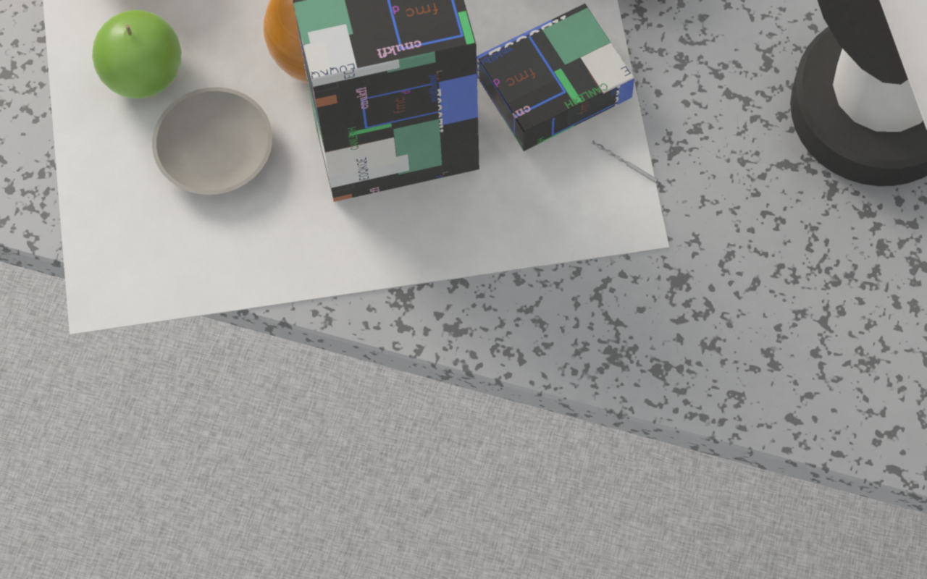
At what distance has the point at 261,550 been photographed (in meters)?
2.152

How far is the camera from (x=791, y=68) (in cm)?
140.6

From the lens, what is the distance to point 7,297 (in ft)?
7.455

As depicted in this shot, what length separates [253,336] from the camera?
2.248 m

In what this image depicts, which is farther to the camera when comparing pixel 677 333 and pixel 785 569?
pixel 785 569

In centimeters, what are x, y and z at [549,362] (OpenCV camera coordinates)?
(5.6, 4.8, 132.3)

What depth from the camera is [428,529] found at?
215.8cm

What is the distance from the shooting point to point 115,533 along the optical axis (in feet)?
7.094

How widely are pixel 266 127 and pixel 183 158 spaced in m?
0.061

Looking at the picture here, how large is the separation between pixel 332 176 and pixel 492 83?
0.427 feet

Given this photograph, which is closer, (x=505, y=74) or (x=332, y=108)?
(x=332, y=108)

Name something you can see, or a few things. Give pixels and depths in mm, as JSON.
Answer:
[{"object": "box", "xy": [390, 90], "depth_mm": 1248}]

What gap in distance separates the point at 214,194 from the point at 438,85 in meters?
0.192

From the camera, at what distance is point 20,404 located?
222.2 centimetres

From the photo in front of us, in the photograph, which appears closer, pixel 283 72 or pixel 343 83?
pixel 343 83

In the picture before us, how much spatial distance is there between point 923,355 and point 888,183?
0.122 metres

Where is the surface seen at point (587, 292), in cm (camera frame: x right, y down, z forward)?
(8.2, 0.2, 134.2)

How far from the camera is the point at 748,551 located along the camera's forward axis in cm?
214.2
